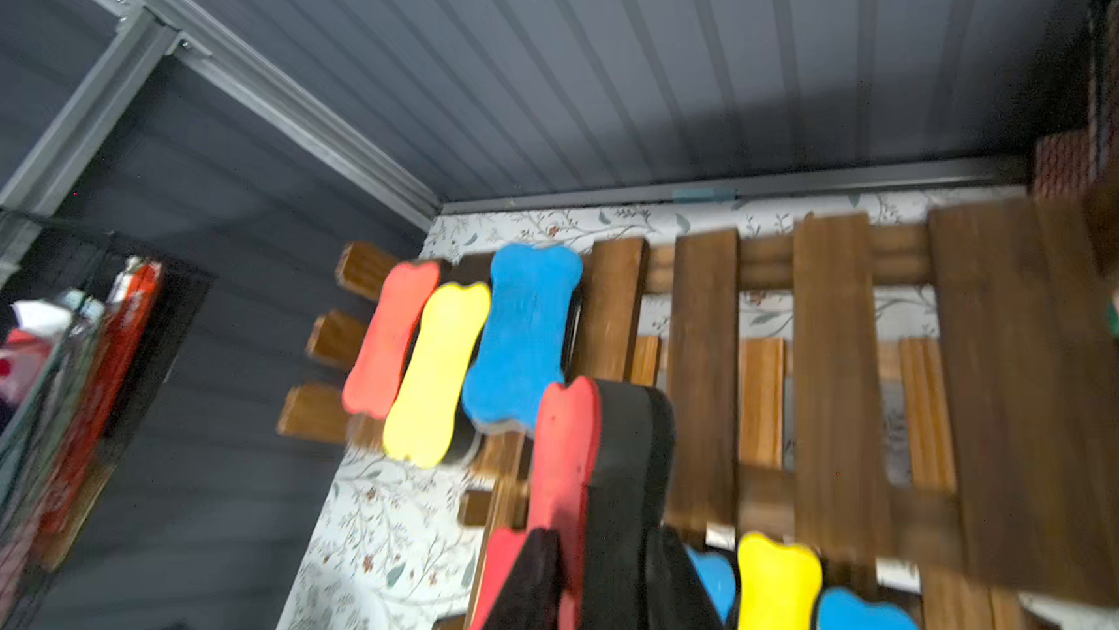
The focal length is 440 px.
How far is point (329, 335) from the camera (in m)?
0.225
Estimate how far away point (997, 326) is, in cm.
12.2
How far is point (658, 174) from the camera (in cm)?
54.9
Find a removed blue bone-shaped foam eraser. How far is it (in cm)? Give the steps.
Pixel: (537, 277)
Edges: (505, 424), (542, 248)
Span in the image = sqrt((542 - 505)^2 + (424 - 248)^2) = 180 px
Real span ≈ 6.9 cm
Distance from the camera = focal length * real span / span in the image = 440 * 6.9 / 180 = 16.9 cm
